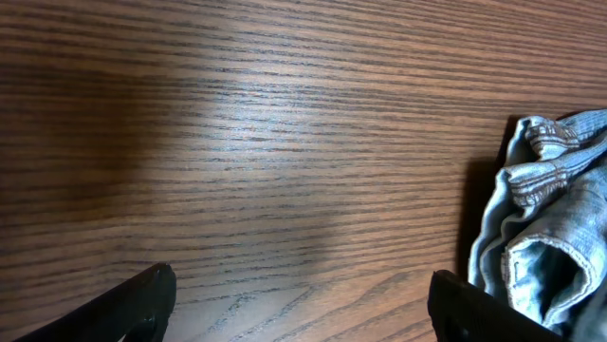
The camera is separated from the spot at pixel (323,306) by 6.0 in.
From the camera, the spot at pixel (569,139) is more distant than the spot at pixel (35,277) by 2.6 in.
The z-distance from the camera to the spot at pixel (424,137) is 6.0 in.
